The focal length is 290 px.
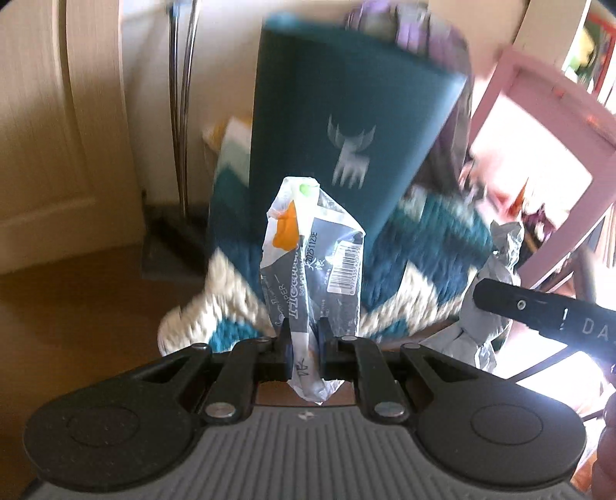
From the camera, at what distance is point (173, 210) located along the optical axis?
810mm

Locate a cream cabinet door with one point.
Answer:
[58, 135]

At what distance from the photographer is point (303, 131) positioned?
0.260 meters

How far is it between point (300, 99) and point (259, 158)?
94 millimetres

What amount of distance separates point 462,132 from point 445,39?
0.224 meters

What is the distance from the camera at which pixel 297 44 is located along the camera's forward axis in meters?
0.191

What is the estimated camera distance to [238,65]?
1.811 ft

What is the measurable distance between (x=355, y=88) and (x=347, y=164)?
8.7cm

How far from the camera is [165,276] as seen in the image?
76.6 cm

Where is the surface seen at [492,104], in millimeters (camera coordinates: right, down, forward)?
(530, -427, 604)

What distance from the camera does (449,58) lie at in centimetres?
45.5

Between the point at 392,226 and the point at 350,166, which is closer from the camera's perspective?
the point at 350,166

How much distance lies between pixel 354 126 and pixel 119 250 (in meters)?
0.844

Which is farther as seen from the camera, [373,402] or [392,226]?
[392,226]

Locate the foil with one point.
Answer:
[477, 324]

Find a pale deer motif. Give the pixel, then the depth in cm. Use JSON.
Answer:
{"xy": [353, 160], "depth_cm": 28.4}

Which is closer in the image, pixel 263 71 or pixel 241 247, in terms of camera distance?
pixel 263 71

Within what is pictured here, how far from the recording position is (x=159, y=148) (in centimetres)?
68.5

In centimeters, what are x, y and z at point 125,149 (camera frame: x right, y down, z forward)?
(-43.4, -25.7, 56.6)

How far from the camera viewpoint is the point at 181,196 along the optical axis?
0.731 metres
